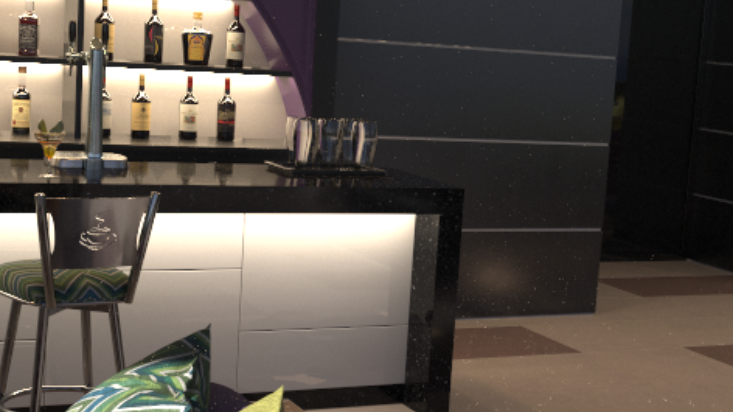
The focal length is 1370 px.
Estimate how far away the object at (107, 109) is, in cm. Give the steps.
Endpoints: (106, 89), (106, 138)
Actual size ≈ 22.2 cm
Size in the image = 138 − 89 = 49 px
Depth = focal length × actual size ÷ size in the image = 1370 × 22.2 ÷ 49 = 620.7 cm
